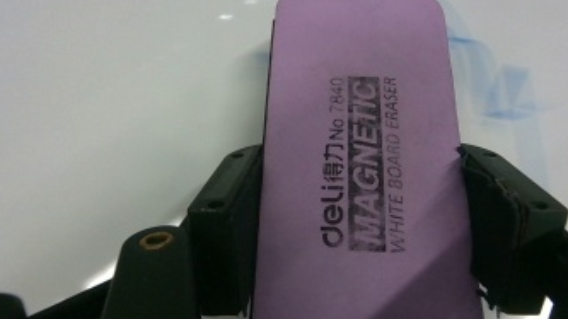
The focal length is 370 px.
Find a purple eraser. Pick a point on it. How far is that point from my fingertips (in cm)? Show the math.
Where the fingertips would meet: pixel (355, 185), depth ~ 11.4 cm
Purple eraser: pixel (365, 297), depth ~ 7.4 cm
Forward = object depth - fingertip depth = 7.4 - 11.4 = -4.0 cm
Right of the fingertips ~ -0.1 cm
Down from the fingertips ~ 2.0 cm
Distance = sqrt(forward**2 + right**2 + down**2) = sqrt((-4.0)**2 + (-0.1)**2 + 2.0**2) = 4.5 cm
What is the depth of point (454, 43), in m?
0.141
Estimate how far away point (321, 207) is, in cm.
8.1
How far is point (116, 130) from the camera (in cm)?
12.8
